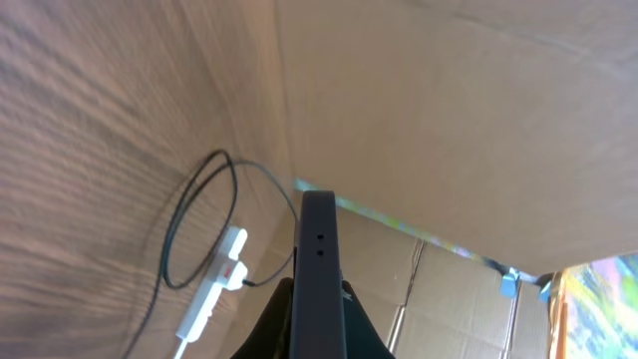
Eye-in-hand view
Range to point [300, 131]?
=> 72.7 cm.
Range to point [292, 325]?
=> 6.8 cm.
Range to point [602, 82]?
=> 36.9 cm.
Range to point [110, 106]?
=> 24.2 cm.
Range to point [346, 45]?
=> 46.5 cm.
